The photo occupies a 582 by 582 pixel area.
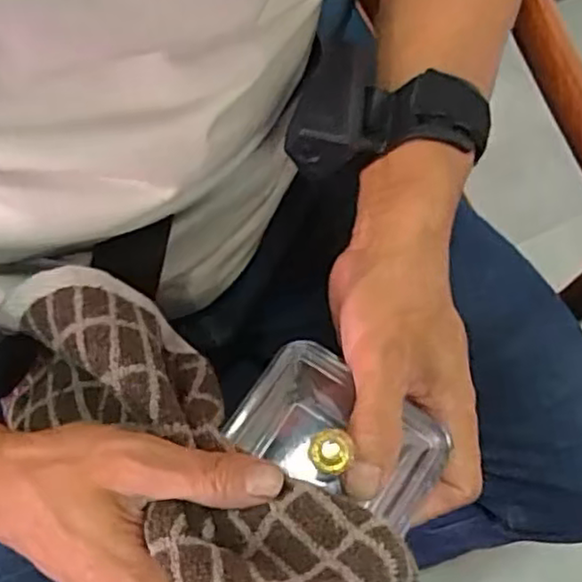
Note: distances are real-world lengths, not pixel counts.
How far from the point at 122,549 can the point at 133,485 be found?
0.03m

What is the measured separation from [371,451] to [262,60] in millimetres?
188

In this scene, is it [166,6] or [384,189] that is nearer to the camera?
[166,6]

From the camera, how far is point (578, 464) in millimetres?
482

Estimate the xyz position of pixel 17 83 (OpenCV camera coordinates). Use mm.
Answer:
(-110, -82, 277)

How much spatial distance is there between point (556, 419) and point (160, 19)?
1.220 feet

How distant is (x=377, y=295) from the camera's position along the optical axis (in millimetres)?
299

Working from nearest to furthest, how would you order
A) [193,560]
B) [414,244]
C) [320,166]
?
1. [193,560]
2. [414,244]
3. [320,166]

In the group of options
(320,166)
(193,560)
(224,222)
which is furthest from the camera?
(224,222)

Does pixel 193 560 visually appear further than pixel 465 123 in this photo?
No

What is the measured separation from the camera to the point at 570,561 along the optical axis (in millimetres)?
957

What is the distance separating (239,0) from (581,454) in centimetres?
37.6

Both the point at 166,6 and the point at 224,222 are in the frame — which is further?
the point at 224,222

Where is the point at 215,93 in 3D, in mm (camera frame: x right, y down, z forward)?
(-35, -88, 321)

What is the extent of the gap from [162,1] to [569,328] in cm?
37.9

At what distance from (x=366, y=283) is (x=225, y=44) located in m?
0.12

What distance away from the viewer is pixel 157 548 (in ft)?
0.83

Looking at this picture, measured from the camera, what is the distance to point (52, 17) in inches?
10.03

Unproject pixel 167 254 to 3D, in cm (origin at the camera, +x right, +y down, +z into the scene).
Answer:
(-6.9, -2.0, 37.9)

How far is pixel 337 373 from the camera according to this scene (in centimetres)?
31.6

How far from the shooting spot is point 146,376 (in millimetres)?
291

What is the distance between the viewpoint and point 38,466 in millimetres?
257

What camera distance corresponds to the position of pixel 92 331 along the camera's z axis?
0.998ft
